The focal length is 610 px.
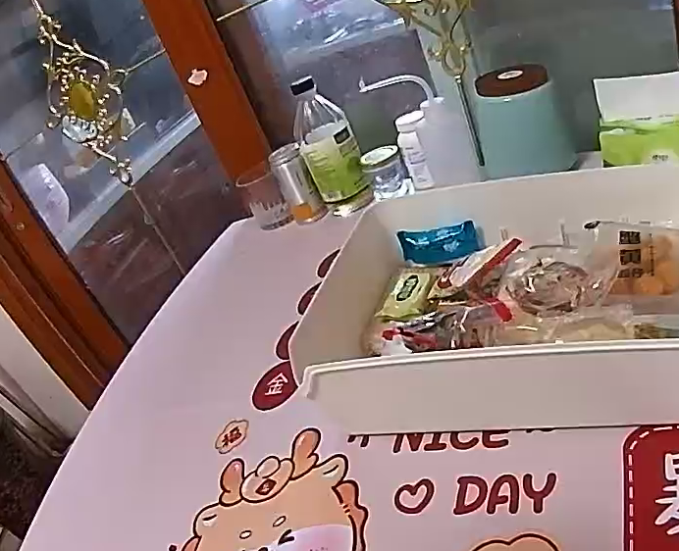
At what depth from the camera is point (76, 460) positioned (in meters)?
0.65

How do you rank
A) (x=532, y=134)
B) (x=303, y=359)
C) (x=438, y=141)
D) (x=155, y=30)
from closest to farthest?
(x=303, y=359) → (x=532, y=134) → (x=438, y=141) → (x=155, y=30)

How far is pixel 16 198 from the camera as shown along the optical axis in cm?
120.3

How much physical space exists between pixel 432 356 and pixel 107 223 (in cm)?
101.4

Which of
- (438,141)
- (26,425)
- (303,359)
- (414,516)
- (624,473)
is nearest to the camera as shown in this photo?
(624,473)

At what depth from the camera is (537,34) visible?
0.71 metres

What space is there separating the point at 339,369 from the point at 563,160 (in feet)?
1.43

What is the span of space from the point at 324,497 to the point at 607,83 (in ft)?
1.81

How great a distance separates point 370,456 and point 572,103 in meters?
0.56

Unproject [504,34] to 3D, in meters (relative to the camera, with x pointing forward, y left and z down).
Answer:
(0.725, -0.189, -0.325)

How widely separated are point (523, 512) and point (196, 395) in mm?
394

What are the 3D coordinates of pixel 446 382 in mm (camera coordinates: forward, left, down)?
(391, -72, 72)

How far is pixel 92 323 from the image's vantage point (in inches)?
54.48

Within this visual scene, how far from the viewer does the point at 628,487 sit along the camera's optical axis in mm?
329

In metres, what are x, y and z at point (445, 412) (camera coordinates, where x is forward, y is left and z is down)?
(0.415, -0.076, 0.097)

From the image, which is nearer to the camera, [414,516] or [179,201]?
[414,516]

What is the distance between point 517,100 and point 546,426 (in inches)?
15.94

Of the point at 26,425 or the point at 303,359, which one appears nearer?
the point at 303,359

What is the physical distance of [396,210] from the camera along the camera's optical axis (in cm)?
60.4

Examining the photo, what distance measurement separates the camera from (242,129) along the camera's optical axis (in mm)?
905

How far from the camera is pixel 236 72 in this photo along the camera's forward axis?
2.858 ft

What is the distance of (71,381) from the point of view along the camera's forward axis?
1471 mm

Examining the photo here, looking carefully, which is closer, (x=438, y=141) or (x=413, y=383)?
(x=413, y=383)
